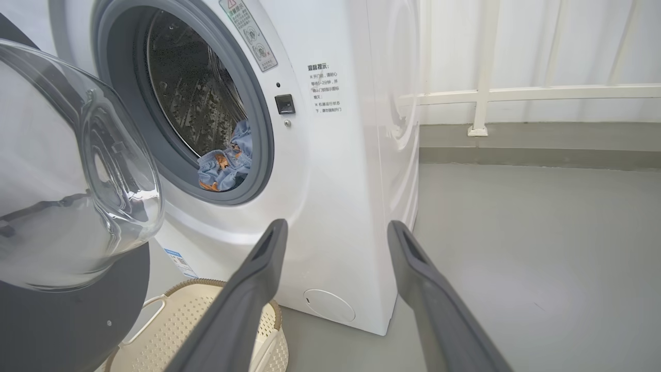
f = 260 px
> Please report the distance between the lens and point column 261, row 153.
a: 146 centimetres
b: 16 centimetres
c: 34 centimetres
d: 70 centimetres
c
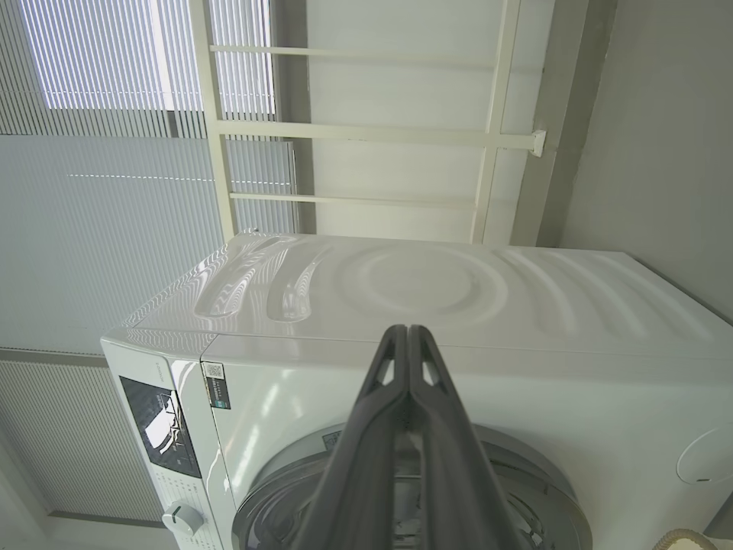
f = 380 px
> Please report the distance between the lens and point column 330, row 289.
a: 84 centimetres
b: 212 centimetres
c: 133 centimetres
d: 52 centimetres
d
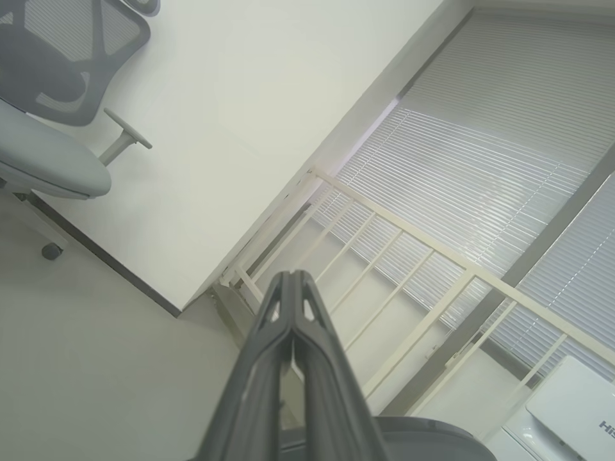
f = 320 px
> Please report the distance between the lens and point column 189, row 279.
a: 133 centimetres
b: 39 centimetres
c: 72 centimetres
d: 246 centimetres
a
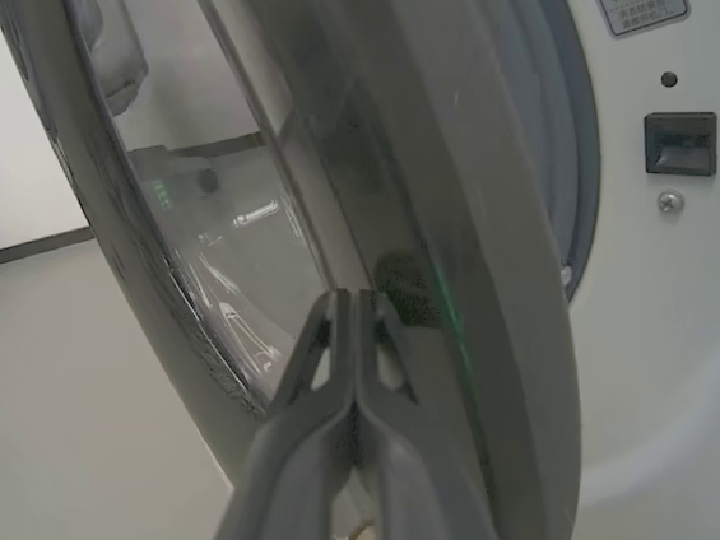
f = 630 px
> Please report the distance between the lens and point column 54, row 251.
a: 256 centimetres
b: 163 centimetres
b
